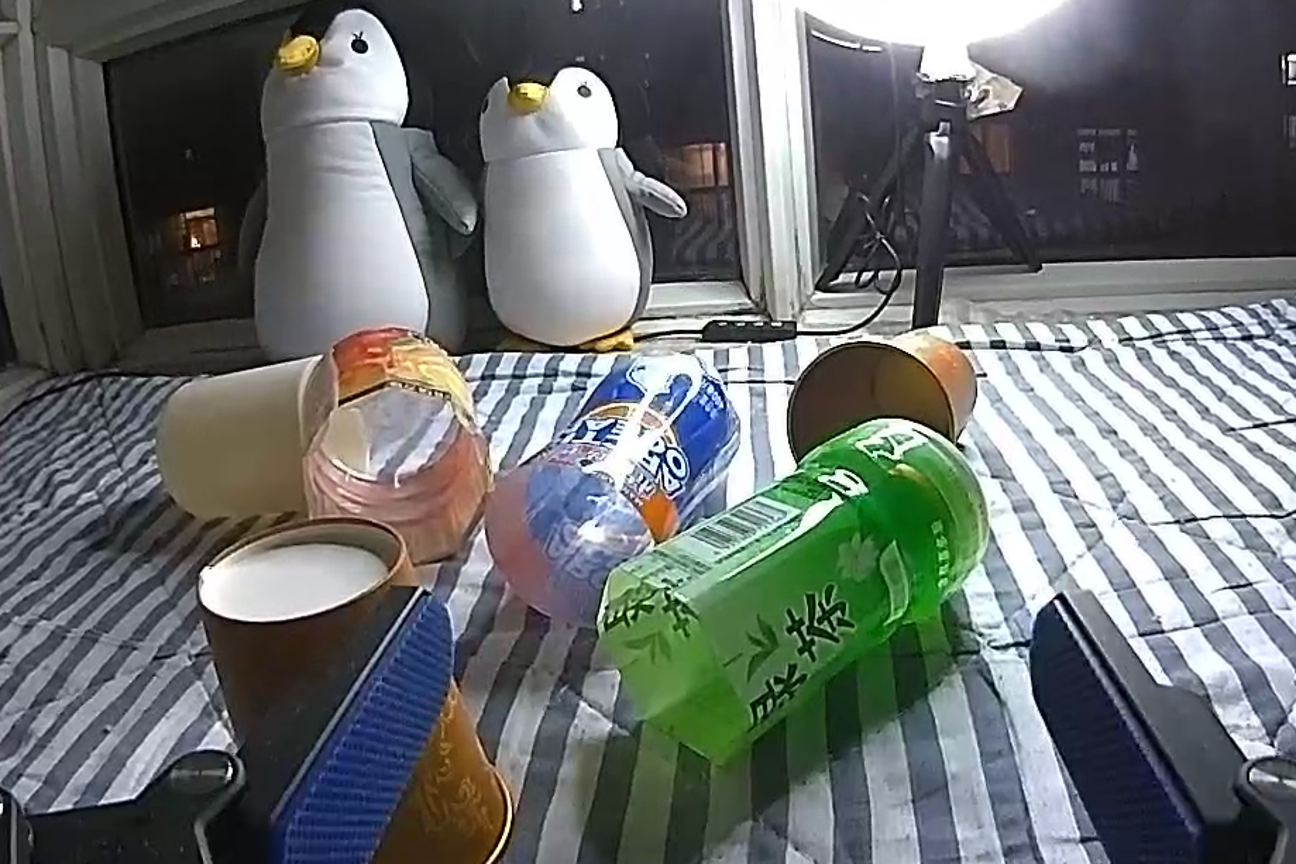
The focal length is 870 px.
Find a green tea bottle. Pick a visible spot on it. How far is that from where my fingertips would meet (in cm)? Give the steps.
Where the fingertips would meet: pixel (744, 603), depth ≈ 12.9 cm
Green tea bottle: pixel (798, 592), depth ≈ 22.6 cm
Forward = object depth - fingertip depth = 22.6 - 12.9 = 9.7 cm
Right of the fingertips ≈ 1.5 cm
Down from the fingertips ≈ 2.4 cm
Straight-line distance = √(forward² + right² + down²) = √(9.7² + 1.5² + 2.4²) = 10.1 cm
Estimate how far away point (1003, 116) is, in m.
0.675
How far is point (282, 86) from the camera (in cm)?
55.9
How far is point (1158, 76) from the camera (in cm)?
65.1
